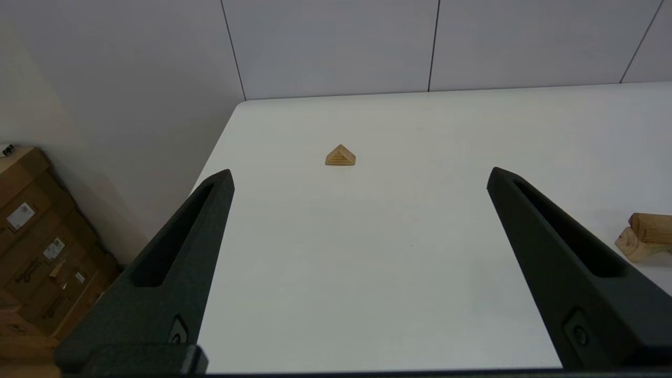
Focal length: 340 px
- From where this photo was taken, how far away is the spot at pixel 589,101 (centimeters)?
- 67.1 cm
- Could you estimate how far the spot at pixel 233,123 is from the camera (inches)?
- 25.8 in
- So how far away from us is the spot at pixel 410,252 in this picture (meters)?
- 0.404 m
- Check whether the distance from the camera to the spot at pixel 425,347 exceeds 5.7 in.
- yes
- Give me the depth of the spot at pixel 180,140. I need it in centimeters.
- 82.1 cm
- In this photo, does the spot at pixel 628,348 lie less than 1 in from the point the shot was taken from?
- no
